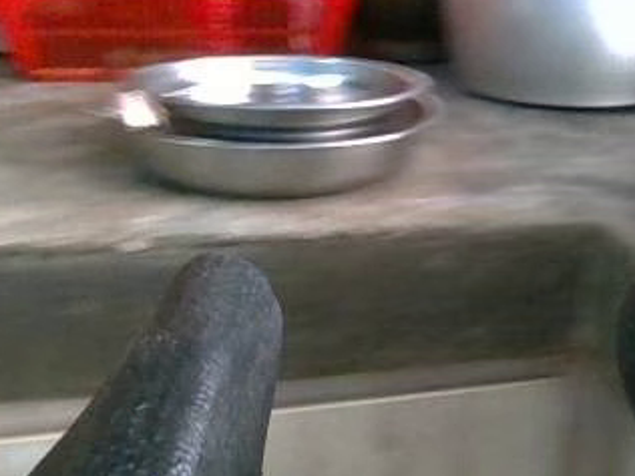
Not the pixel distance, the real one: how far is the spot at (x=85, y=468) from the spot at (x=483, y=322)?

0.357 m.

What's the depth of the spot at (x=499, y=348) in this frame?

0.412 m.

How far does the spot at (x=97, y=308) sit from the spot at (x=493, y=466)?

0.225 m.

